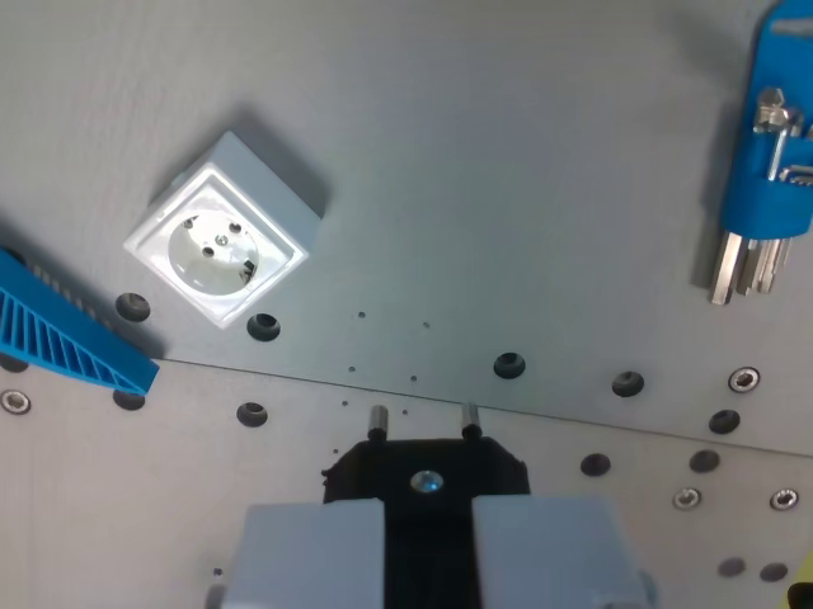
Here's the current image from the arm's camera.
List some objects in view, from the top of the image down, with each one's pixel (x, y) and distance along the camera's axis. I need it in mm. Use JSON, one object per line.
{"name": "blue hex key set", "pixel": [769, 199], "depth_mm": 372}
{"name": "blue plastic clamp", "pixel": [755, 206], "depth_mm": 375}
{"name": "white power socket", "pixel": [228, 230], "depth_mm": 364}
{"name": "blue plastic clamp", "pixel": [38, 326], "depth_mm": 388}

